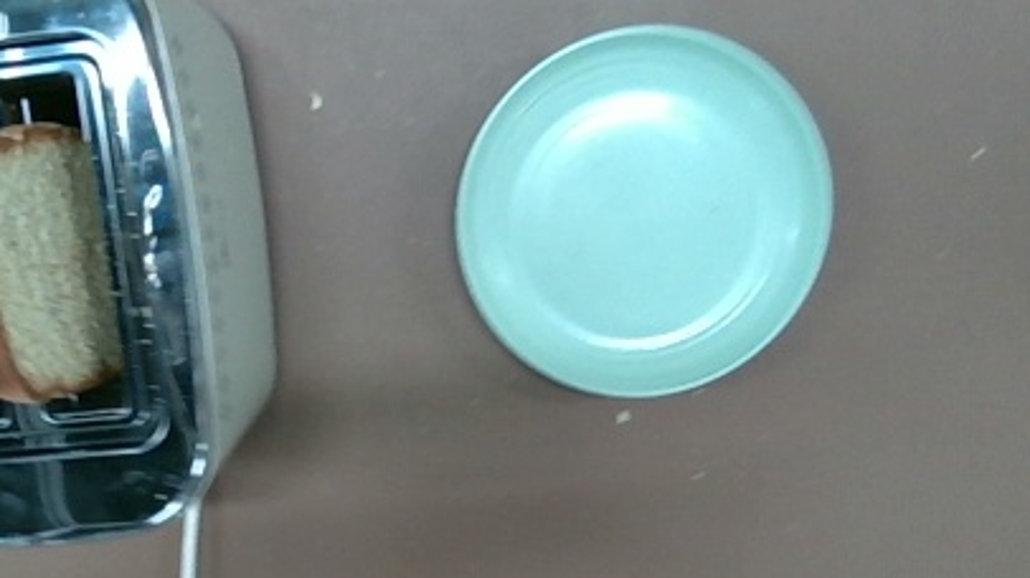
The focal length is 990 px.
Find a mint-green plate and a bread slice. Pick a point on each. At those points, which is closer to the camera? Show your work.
Mint-green plate: at (645, 206), depth ≈ 54.7 cm
Bread slice: at (24, 231), depth ≈ 37.0 cm
Comparison: 37.0 < 54.7
Closer to the camera: bread slice
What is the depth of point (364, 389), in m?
0.59
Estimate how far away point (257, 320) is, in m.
0.52
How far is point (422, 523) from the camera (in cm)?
60.1
